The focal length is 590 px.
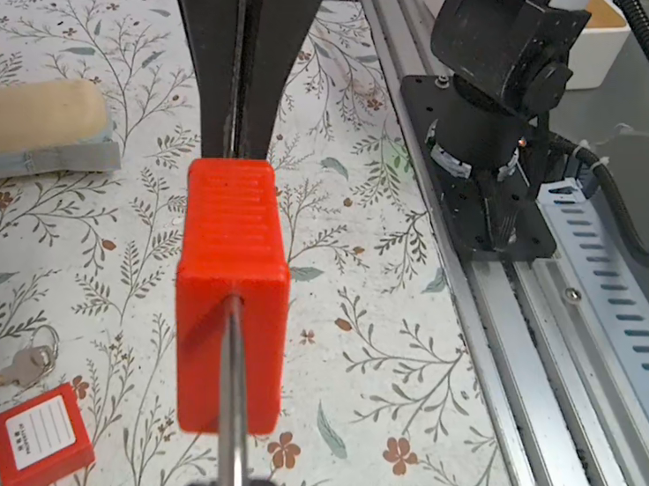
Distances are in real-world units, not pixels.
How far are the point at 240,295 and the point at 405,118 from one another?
45.3 centimetres

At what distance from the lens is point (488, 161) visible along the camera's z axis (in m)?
0.468

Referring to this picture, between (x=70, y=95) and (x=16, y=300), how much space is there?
15.4cm

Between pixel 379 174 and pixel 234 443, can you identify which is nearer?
pixel 234 443

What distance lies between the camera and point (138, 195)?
0.433 m

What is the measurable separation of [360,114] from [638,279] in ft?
0.778

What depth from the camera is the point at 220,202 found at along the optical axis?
4.93 inches

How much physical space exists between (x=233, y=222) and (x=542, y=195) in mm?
423

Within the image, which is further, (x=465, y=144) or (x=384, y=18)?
(x=384, y=18)

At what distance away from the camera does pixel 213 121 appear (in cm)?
14.7

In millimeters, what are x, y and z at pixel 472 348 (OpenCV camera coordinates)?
(88, 60, 401)

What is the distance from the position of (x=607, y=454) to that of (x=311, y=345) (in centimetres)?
17.0

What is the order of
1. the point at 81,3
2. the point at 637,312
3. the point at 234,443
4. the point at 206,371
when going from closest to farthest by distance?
the point at 234,443, the point at 206,371, the point at 637,312, the point at 81,3

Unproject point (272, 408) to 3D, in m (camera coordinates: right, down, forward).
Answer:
(-0.011, 0.029, 0.117)

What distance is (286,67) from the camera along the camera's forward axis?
144 mm

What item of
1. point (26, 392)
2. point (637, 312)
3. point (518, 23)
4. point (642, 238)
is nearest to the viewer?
point (26, 392)

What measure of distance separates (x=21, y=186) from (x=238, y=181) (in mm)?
360

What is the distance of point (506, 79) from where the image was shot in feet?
1.294

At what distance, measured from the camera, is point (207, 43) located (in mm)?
138

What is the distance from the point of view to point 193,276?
103mm

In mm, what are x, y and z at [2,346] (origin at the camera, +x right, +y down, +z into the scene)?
(-198, 59, 343)

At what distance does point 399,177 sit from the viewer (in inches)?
19.22

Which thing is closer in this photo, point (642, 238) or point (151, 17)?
point (642, 238)
